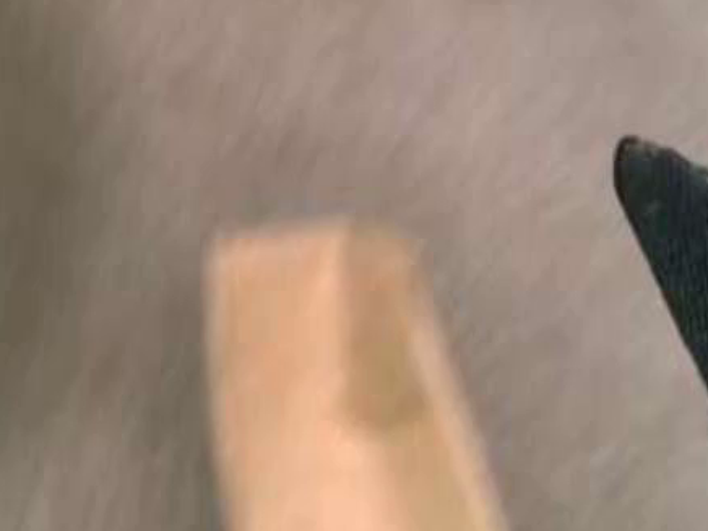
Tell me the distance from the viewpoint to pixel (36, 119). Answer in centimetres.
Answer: 28
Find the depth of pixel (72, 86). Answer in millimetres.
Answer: 294
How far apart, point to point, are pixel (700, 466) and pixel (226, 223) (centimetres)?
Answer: 17
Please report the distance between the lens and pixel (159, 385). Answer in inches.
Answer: 10
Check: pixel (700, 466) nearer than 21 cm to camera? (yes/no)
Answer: No.
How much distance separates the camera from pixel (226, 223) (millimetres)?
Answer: 287
